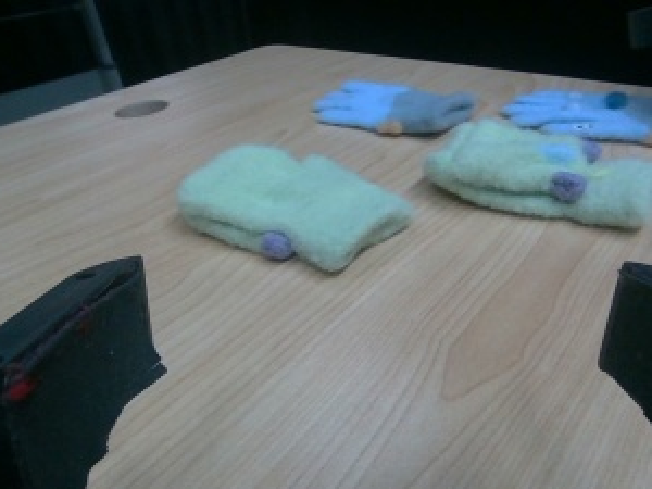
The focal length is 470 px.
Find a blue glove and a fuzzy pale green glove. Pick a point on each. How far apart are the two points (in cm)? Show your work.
Blue glove: pixel (392, 109), depth ≈ 35.3 cm
Fuzzy pale green glove: pixel (285, 207), depth ≈ 23.4 cm
Gap in the image plane ≈ 11.0 cm
Depth gap = 35.3 - 23.4 = 11.9 cm
Total distance = √(gap in the image plane² + depth gap²) = √(11.0² + 11.9²) = 16.2 cm
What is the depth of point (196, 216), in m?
0.24
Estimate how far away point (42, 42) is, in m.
1.45
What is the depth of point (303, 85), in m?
0.47
